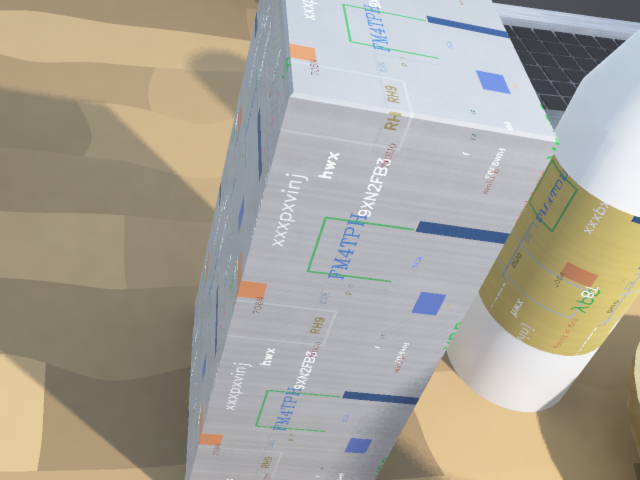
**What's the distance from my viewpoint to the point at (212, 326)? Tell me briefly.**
About 10.5 inches from the camera.

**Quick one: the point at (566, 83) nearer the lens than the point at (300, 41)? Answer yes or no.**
no

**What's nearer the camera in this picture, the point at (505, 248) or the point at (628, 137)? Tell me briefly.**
The point at (628, 137), I think.

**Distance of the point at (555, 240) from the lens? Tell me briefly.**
About 11.8 inches from the camera.

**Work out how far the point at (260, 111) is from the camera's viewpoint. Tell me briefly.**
Roughly 8.5 inches from the viewpoint.

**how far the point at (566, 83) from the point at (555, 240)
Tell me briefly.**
Just about 12.0 inches.

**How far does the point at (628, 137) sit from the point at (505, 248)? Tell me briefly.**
About 2.9 inches, straight-line.

